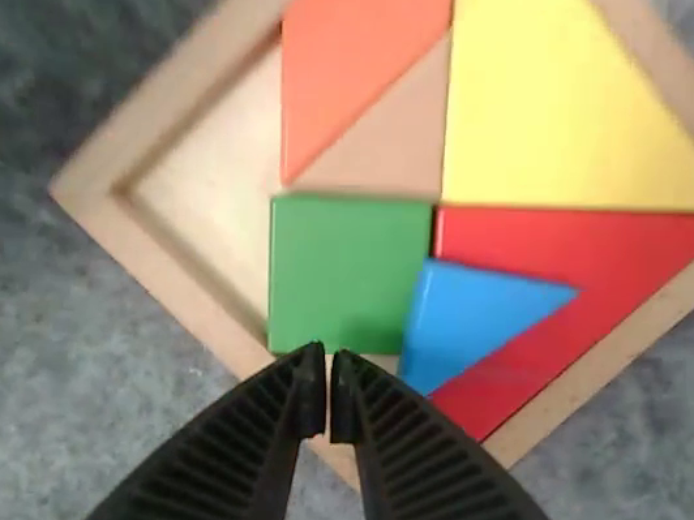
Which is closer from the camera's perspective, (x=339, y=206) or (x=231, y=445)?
(x=231, y=445)

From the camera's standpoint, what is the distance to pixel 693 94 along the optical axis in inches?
5.12

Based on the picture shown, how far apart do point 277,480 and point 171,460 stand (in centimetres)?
1.8

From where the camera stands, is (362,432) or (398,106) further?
(398,106)

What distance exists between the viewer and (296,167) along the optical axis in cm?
13.1

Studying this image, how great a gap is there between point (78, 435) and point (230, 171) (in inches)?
3.03

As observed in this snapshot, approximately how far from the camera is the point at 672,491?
0.16 m

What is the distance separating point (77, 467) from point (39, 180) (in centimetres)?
7.2

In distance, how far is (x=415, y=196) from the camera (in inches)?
5.21

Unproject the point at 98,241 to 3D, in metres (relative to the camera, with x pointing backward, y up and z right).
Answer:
(-0.133, 0.004, -0.055)

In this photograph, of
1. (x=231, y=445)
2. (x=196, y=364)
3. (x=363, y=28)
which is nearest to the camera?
(x=231, y=445)

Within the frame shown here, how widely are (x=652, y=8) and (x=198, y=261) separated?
4.70 inches

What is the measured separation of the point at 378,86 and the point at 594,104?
0.05 m

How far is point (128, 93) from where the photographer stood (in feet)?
0.44

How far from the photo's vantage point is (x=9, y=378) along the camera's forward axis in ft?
0.48

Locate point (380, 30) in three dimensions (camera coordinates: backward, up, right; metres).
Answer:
(-0.126, 0.049, 0.007)

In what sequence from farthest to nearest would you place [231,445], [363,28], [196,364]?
[196,364]
[363,28]
[231,445]

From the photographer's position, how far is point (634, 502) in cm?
15.7

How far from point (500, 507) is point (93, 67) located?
12.2 cm

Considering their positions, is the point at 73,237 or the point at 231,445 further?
the point at 73,237

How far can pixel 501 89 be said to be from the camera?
12.8cm

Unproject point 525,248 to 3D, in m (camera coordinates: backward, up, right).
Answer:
(-0.135, 0.003, 0.041)

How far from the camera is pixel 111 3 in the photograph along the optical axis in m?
0.13
